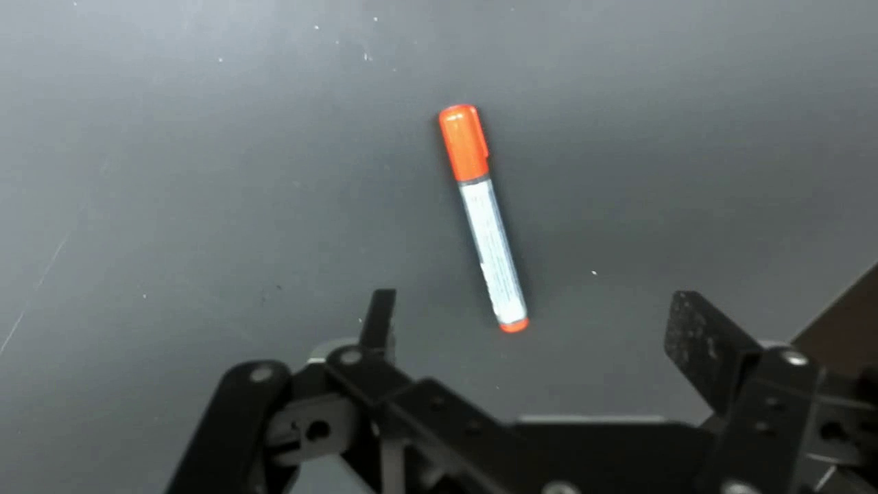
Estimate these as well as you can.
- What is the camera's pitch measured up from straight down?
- 21°
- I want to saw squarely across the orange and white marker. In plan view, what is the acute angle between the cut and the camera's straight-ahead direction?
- 73°
